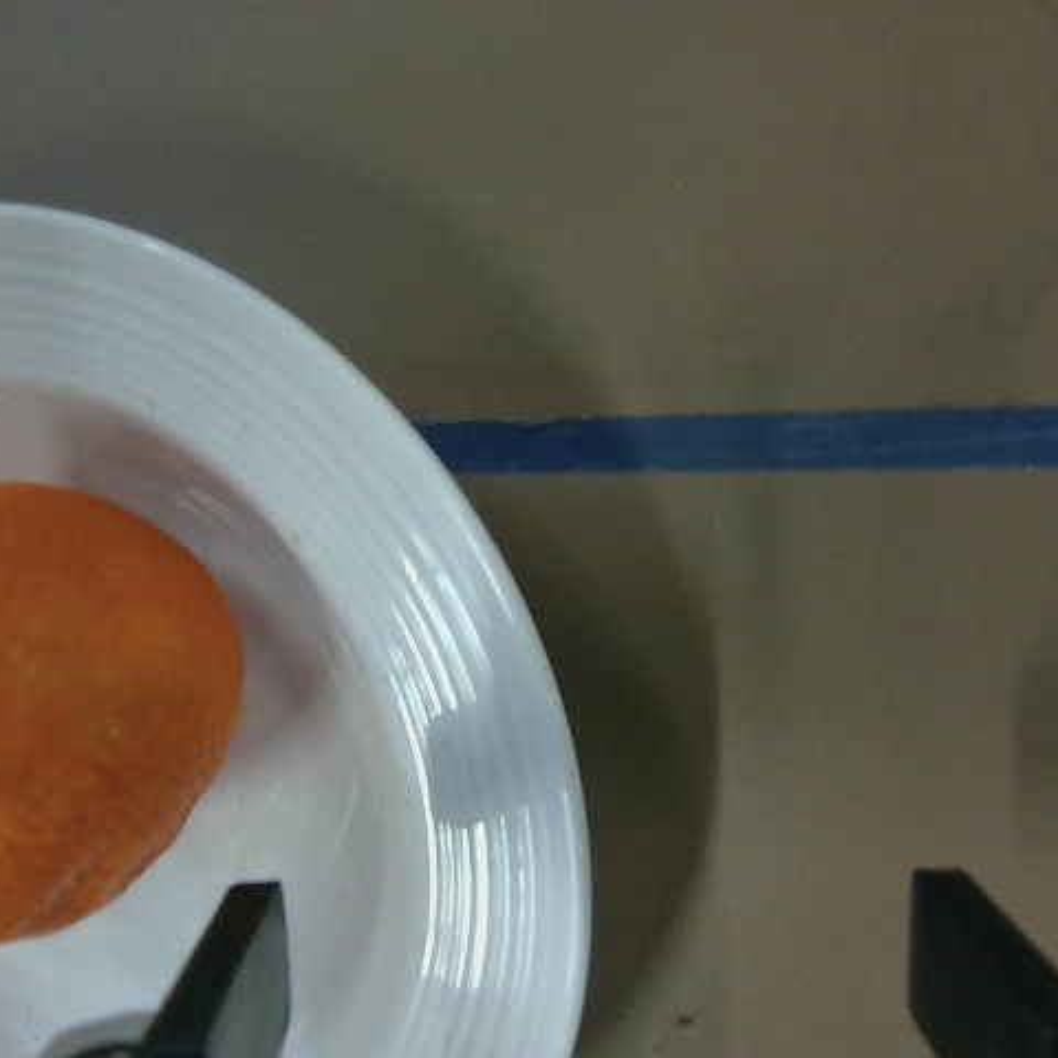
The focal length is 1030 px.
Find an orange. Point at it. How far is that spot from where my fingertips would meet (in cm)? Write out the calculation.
Where the fingertips would meet: pixel (591, 898), depth ≈ 16.0 cm
Orange: pixel (23, 655), depth ≈ 15.4 cm
Forward = object depth - fingertip depth = 15.4 - 16.0 = -0.6 cm
Right of the fingertips ≈ -8.6 cm
Down from the fingertips ≈ -3.9 cm
Straight-line distance = sqrt(forward^2 + right^2 + down^2) = sqrt((-0.6)^2 + (-8.6)^2 + (-3.9)^2) = 9.5 cm
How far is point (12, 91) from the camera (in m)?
0.206
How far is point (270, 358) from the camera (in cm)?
16.3
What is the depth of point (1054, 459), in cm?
16.3
